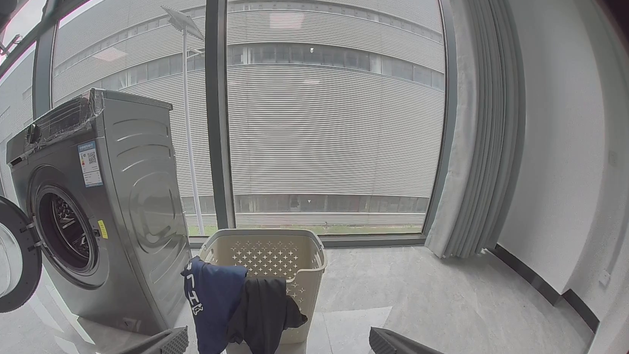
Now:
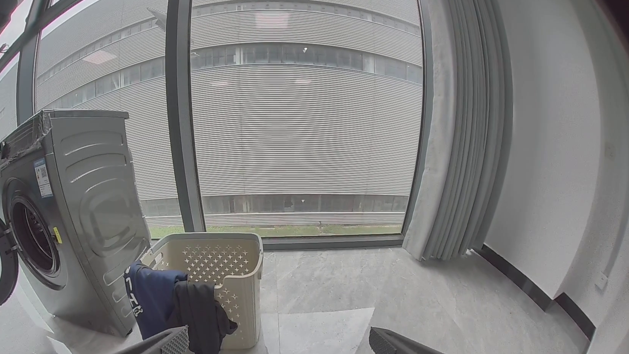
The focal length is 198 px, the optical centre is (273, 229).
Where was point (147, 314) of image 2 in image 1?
[207, 313]
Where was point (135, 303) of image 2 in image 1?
[195, 301]
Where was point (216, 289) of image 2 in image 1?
[287, 283]
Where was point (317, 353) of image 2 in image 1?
[364, 343]
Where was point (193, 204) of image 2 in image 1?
[228, 201]
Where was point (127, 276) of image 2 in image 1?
[189, 273]
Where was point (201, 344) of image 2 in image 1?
[266, 339]
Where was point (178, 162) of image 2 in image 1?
[216, 159]
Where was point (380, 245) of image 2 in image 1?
[403, 244]
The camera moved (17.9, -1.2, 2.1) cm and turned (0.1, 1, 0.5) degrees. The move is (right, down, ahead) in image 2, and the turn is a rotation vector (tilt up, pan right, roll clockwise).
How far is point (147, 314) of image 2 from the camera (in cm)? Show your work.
Match in image 1: (207, 313)
Lens distortion: too large to triangulate
Estimated depth ≈ 48.9 cm
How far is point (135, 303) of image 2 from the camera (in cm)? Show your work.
Match in image 1: (195, 301)
Lens distortion: too large to triangulate
Estimated depth ≈ 47.8 cm
